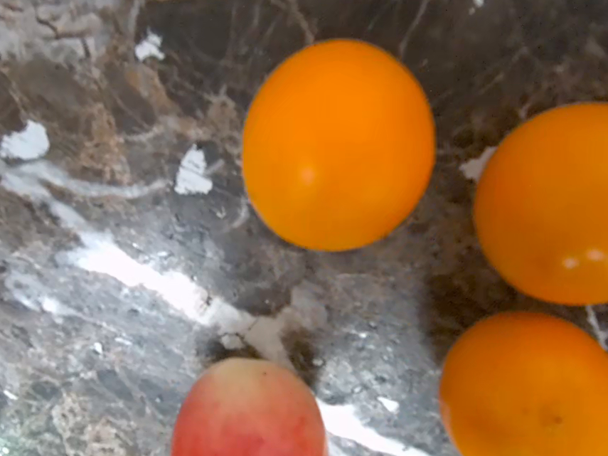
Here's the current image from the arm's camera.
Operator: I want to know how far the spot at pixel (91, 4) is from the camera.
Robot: ~9.7cm
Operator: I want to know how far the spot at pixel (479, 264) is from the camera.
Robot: ~11.1cm
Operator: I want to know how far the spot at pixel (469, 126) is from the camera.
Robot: ~10.4cm
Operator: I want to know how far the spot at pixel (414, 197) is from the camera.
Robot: ~8.1cm
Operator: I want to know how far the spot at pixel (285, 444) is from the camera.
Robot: ~9.2cm
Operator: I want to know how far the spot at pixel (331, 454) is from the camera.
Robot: ~12.6cm
